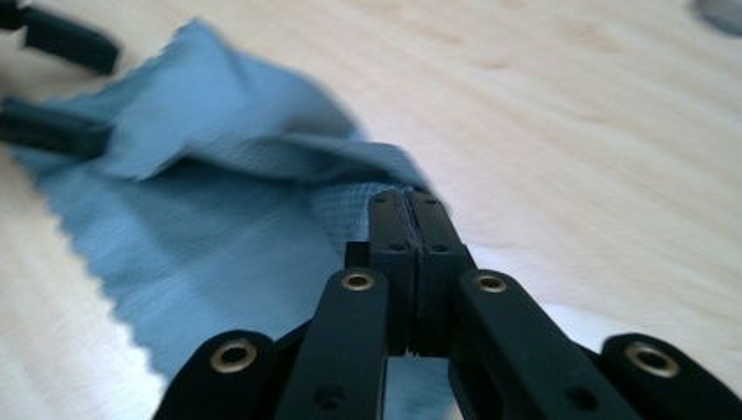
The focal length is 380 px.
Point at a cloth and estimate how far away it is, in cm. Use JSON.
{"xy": [212, 214], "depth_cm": 17.4}
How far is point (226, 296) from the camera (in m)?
0.158
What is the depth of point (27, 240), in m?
0.169
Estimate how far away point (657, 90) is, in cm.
22.5
